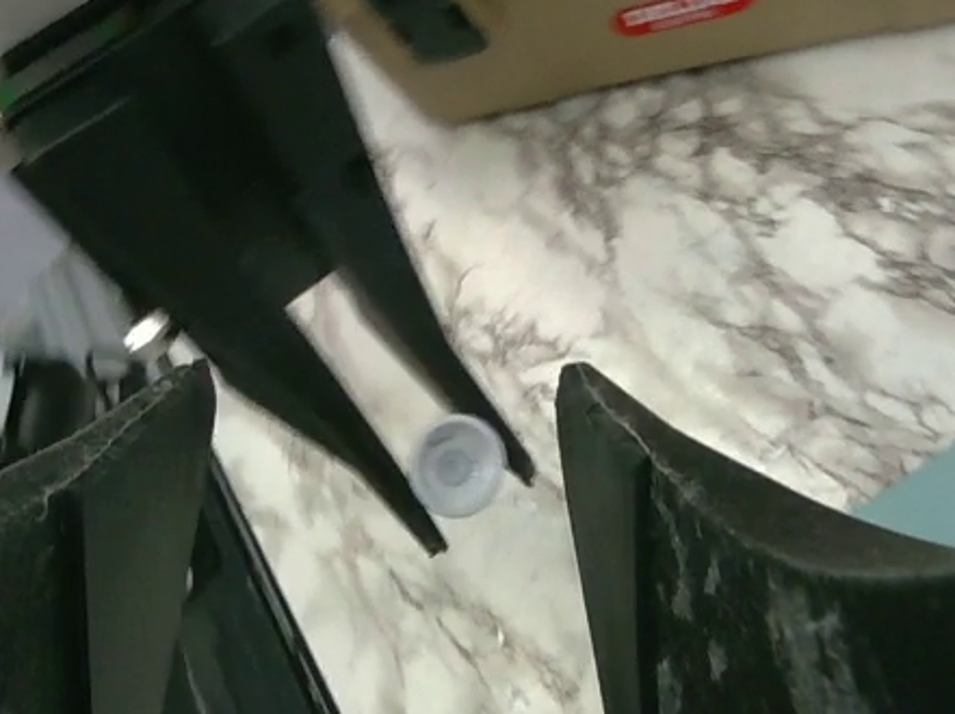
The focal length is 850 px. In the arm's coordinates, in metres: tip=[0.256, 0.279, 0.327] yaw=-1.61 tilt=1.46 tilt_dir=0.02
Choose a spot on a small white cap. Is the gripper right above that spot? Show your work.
Small white cap: at (460, 459)
Spot straight below the gripper: (476, 450)
Offset right in the image ≈ -0.004 m
Offset up in the image ≈ -0.001 m
Image right, in the arm's axes = (cos(yaw), sin(yaw)) = (cos(-1.61), sin(-1.61)) = (-0.039, -0.999)
Image up, in the arm's axes = (-sin(yaw), cos(yaw)) = (0.999, -0.039)
Move = offset right × image right + offset up × image up = -0.004 × (-0.039, -0.999) + (-0.001) × (0.999, -0.039) = (-0.001, 0.004) m
Goal = tip + move = (0.256, 0.279) + (-0.001, 0.004) = (0.255, 0.283) m
Length of the move = √((-0.001)² + 0.004²) = 0.004 m
Lined up (within 0.02 m)? 0.004 < 0.02, so yes
